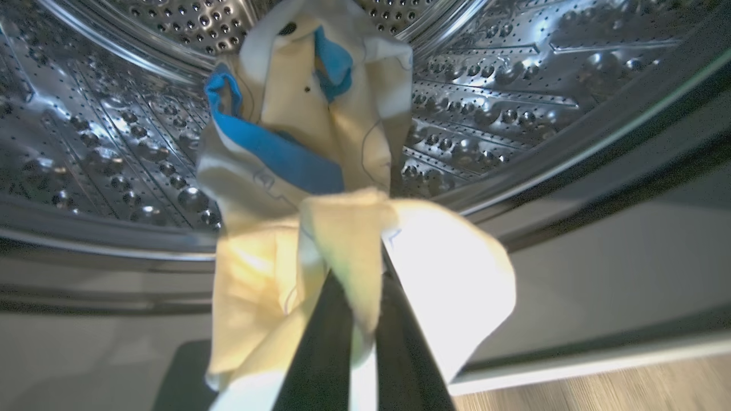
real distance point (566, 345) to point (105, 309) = 21 centimetres
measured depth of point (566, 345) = 11 centimetres
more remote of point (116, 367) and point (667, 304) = point (116, 367)
